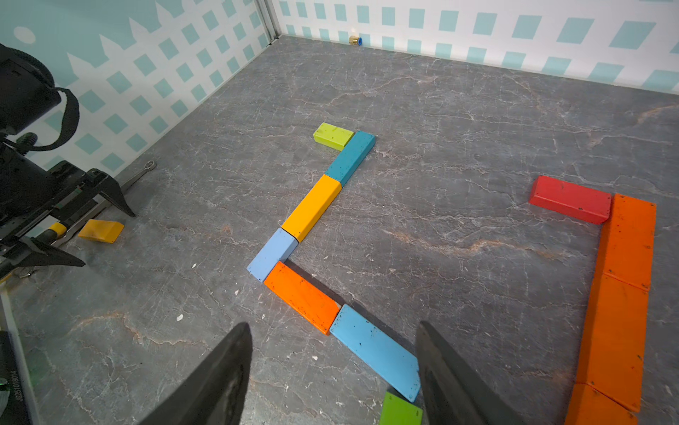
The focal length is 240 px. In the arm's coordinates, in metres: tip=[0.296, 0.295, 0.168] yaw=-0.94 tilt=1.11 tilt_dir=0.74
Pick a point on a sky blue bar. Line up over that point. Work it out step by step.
Sky blue bar: at (375, 350)
Spot straight below the gripper: (368, 371)
Offset right in the image: about 0.008 m
Offset up in the image: about 0.014 m
Image right, in the arm's axes = (cos(yaw), sin(yaw)) = (cos(-0.94), sin(-0.94)) = (0.590, -0.808)
Image up, in the arm's axes = (-sin(yaw), cos(yaw)) = (0.808, 0.590)
Move = offset right * image right + offset up * image up = 0.008 * (0.590, -0.808) + 0.014 * (0.808, 0.590) = (0.016, 0.002) m
Target = tip + move = (0.296, 0.295) + (0.016, 0.002) = (0.312, 0.297) m
Distance to move = sqrt(0.016^2 + 0.002^2) = 0.016 m
Lined up before moving (within 0.02 m)? 0.016 < 0.02, so yes
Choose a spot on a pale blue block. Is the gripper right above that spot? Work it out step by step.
Pale blue block: at (271, 254)
Spot straight below the gripper: (368, 371)
Offset right in the image: about -0.106 m
Offset up in the image: about 0.108 m
Image right, in the arm's axes = (cos(yaw), sin(yaw)) = (cos(-0.94), sin(-0.94)) = (0.590, -0.808)
Image up, in the arm's axes = (-sin(yaw), cos(yaw)) = (0.808, 0.590)
Move = offset right * image right + offset up * image up = -0.106 * (0.590, -0.808) + 0.108 * (0.808, 0.590) = (0.025, 0.149) m
Target = tip + move = (0.296, 0.295) + (0.025, 0.149) = (0.321, 0.444) m
Distance to move = sqrt(0.025^2 + 0.149^2) = 0.151 m
Lined up (within 0.02 m)? 0.151 >= 0.02, so no
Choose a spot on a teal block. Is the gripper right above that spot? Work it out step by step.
Teal block: at (350, 156)
Spot straight below the gripper: (368, 371)
Offset right in the image: about -0.005 m
Offset up in the image: about 0.238 m
Image right, in the arm's axes = (cos(yaw), sin(yaw)) = (cos(-0.94), sin(-0.94)) = (0.590, -0.808)
Image up, in the arm's axes = (-sin(yaw), cos(yaw)) = (0.808, 0.590)
Move = offset right * image right + offset up * image up = -0.005 * (0.590, -0.808) + 0.238 * (0.808, 0.590) = (0.189, 0.144) m
Target = tip + move = (0.296, 0.295) + (0.189, 0.144) = (0.485, 0.439) m
Distance to move = sqrt(0.189^2 + 0.144^2) = 0.238 m
Lined up (within 0.02 m)? 0.238 >= 0.02, so no
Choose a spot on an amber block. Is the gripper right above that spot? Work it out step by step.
Amber block: at (312, 207)
Spot straight below the gripper: (368, 371)
Offset right in the image: about -0.058 m
Offset up in the image: about 0.164 m
Image right, in the arm's axes = (cos(yaw), sin(yaw)) = (cos(-0.94), sin(-0.94)) = (0.590, -0.808)
Image up, in the arm's axes = (-sin(yaw), cos(yaw)) = (0.808, 0.590)
Move = offset right * image right + offset up * image up = -0.058 * (0.590, -0.808) + 0.164 * (0.808, 0.590) = (0.098, 0.144) m
Target = tip + move = (0.296, 0.295) + (0.098, 0.144) = (0.394, 0.439) m
Distance to move = sqrt(0.098^2 + 0.144^2) = 0.174 m
Lined up (within 0.02 m)? 0.174 >= 0.02, so no
